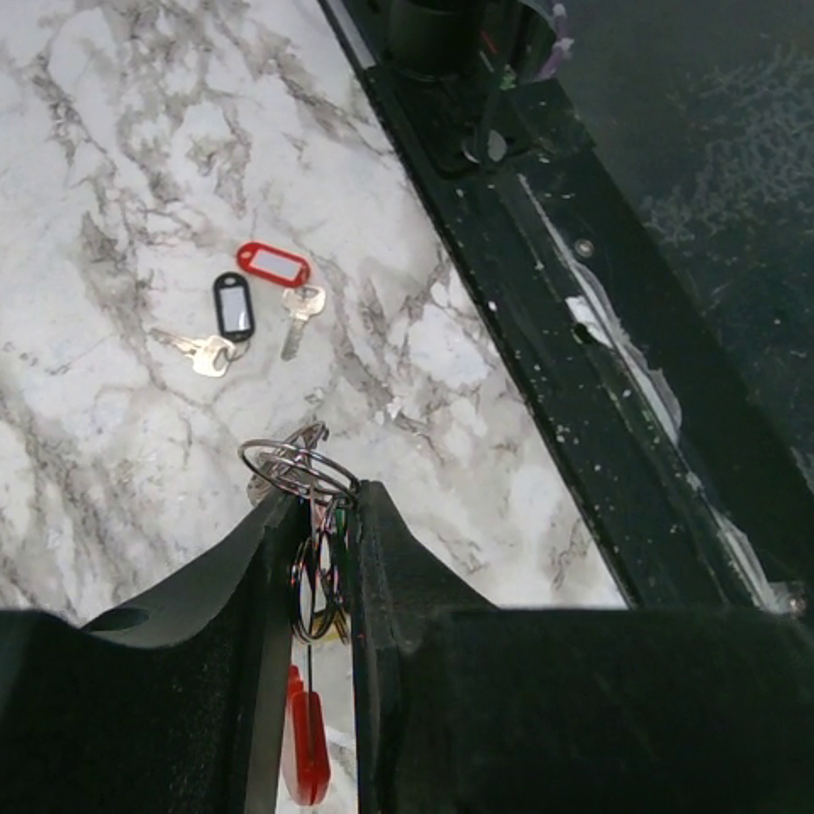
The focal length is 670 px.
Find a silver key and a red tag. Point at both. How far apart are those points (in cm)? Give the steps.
Silver key: at (306, 301), depth ≈ 40.9 cm
Red tag: at (263, 262), depth ≈ 41.5 cm
Offset in the image plane ≈ 3.7 cm
Depth offset = 41.5 - 40.9 = 0.6 cm
Straight-line distance = √(offset in the image plane² + depth offset²) = √(3.7² + 0.6²) = 3.7 cm
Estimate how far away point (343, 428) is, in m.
0.38
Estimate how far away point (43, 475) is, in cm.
36.6
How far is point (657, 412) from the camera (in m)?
0.39
